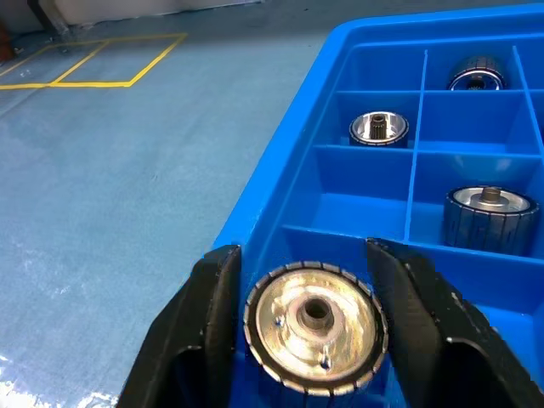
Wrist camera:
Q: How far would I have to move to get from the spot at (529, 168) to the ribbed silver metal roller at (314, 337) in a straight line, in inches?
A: 5.4 inches
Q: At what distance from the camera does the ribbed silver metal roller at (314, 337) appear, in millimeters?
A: 90 millimeters
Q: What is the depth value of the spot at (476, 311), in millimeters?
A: 68 millimeters
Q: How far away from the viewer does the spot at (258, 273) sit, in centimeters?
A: 12.7 centimeters
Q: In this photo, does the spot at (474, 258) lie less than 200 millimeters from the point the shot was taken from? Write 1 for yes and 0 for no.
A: 1
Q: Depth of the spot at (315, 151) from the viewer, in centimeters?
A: 18.4 centimeters
